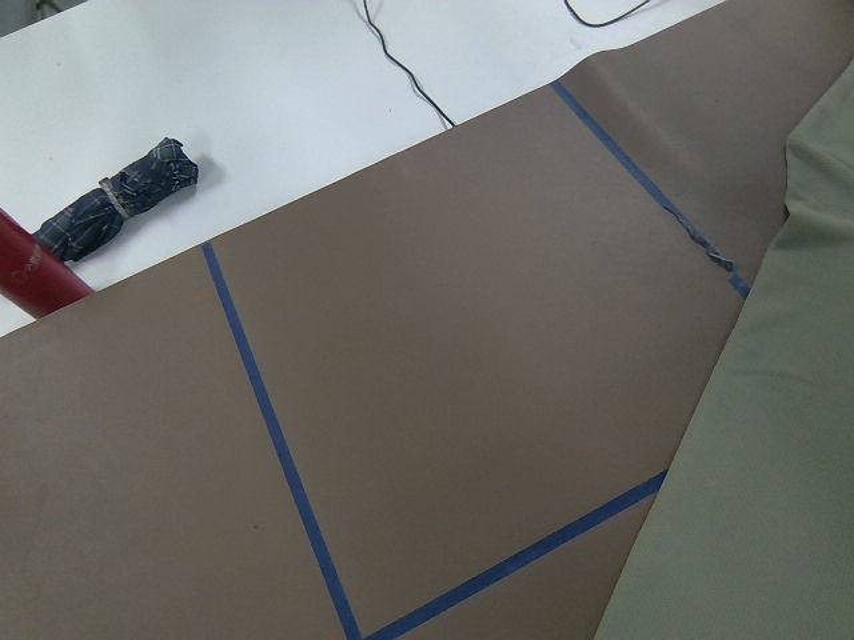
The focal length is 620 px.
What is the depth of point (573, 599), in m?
0.430
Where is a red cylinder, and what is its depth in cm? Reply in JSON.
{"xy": [36, 280], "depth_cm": 63.3}
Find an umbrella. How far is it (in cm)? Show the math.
Position in the image: (87, 223)
Edges: (102, 180), (127, 218)
Apparent size = √((127 - 102)² + (218 - 180)²) = 45 px
Real size ≈ 5.4 cm
Depth = focal length · real size / apparent size = 620 · 5.4 / 45 = 74.4 cm
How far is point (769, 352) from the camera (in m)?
0.495
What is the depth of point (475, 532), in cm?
45.8
